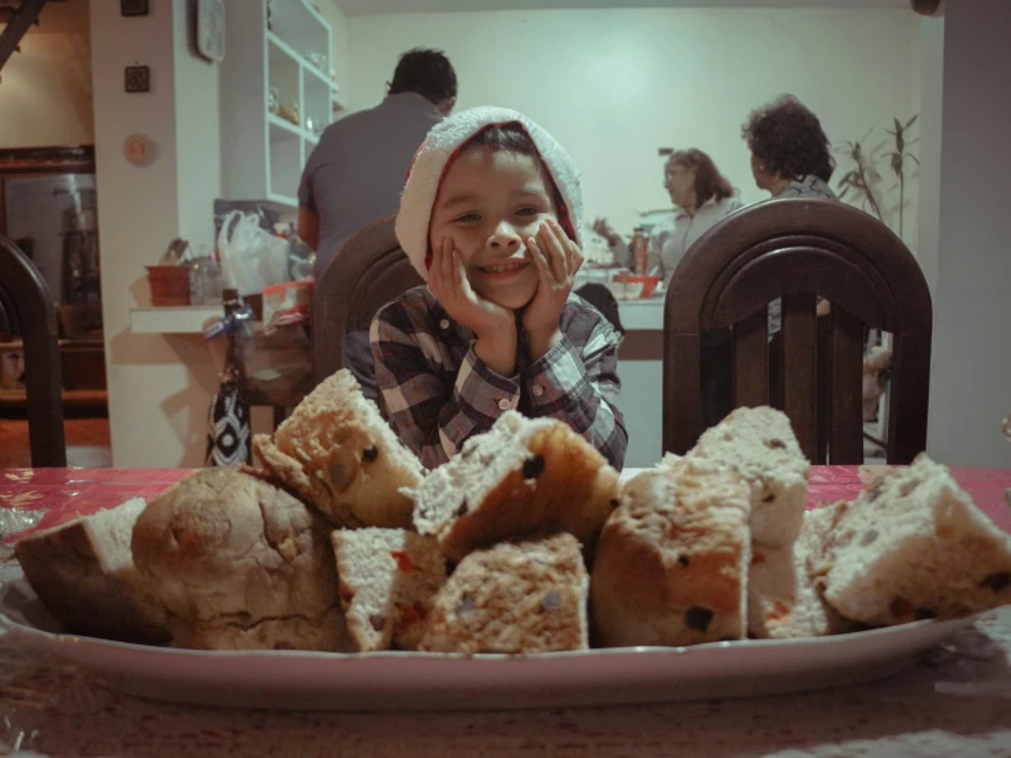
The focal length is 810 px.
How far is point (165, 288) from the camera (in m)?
3.014
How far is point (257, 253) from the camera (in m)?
3.123
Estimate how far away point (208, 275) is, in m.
3.016
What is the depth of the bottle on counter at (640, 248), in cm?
389.3
